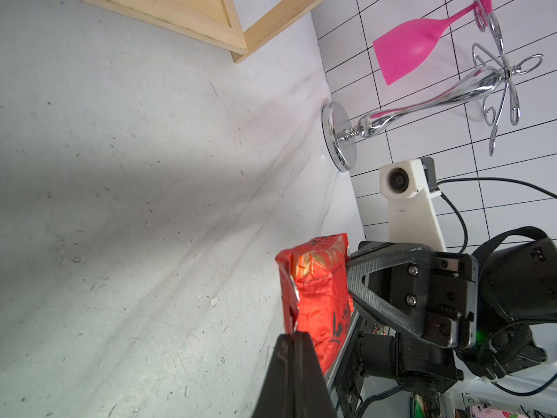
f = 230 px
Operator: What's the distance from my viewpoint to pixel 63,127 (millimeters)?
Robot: 145 mm
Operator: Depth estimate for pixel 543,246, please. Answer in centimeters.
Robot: 17.6 cm
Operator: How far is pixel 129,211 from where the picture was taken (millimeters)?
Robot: 166 mm
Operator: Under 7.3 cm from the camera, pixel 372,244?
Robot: No
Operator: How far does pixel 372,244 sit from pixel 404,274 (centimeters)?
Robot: 3.0 cm
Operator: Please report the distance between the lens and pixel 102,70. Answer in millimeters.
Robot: 168 mm
